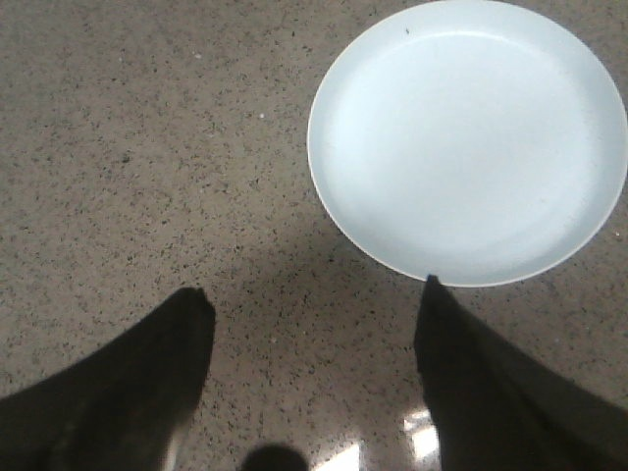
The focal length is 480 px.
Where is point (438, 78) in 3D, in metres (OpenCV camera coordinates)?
(0.080, -0.088, 0.314)

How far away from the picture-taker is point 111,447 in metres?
0.07

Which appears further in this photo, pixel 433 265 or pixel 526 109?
pixel 526 109

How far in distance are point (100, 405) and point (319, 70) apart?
0.29m

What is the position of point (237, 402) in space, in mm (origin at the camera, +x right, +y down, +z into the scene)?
(-44, 109, 280)

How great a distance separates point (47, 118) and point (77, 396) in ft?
1.09

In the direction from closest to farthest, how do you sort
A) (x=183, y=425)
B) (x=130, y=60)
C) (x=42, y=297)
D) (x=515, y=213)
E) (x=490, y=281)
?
(x=183, y=425) < (x=490, y=281) < (x=515, y=213) < (x=42, y=297) < (x=130, y=60)

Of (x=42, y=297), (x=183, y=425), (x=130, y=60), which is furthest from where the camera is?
(x=130, y=60)

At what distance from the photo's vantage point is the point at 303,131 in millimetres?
319

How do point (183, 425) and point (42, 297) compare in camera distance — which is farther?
point (42, 297)

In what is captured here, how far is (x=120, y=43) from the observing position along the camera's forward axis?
1.166ft

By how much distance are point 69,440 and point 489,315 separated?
0.825 ft

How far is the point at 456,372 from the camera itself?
0.310 ft

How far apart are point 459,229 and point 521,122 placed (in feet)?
0.26

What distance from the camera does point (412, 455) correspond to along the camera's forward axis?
0.859 ft

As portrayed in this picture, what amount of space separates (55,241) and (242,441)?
17.7 cm

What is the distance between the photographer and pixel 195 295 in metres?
0.11

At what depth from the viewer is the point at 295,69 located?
331 millimetres

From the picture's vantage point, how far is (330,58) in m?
0.33

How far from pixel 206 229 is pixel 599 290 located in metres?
0.23

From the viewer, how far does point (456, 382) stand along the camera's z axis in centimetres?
9.4

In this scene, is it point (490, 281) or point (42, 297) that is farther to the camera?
point (42, 297)

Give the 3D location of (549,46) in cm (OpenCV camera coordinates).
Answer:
(14.6, -10.4, 30.1)
